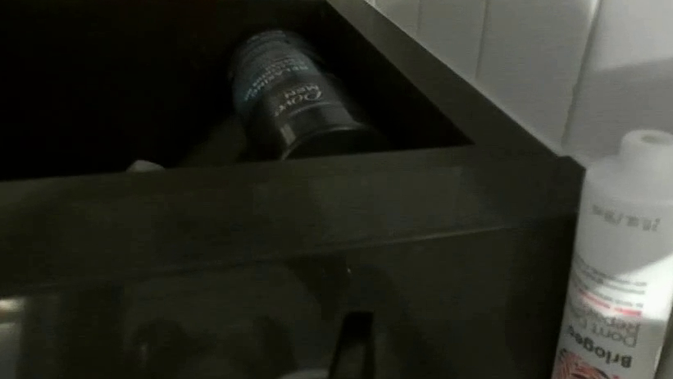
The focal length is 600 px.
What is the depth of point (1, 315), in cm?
13.0
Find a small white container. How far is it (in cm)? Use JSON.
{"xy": [643, 190], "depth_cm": 14.6}
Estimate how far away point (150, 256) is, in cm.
14.2
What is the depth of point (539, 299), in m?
0.19
